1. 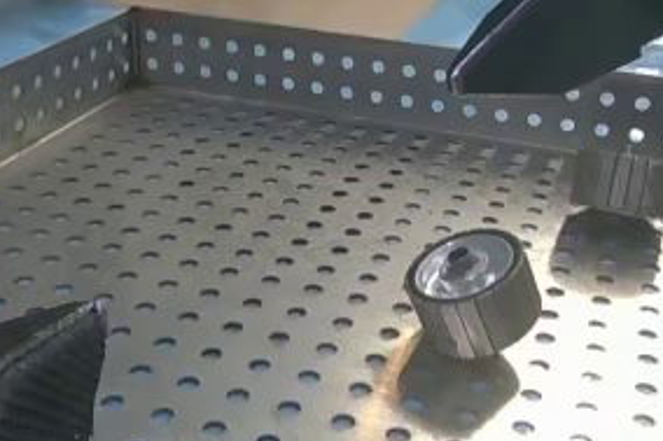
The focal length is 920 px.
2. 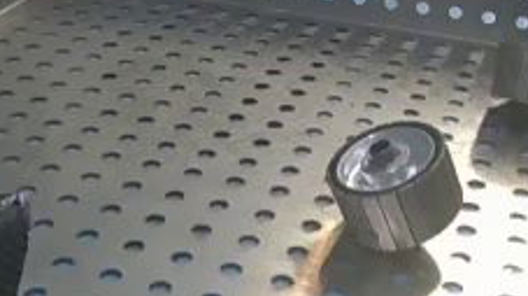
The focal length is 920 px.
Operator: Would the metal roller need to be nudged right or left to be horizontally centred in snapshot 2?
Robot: Left
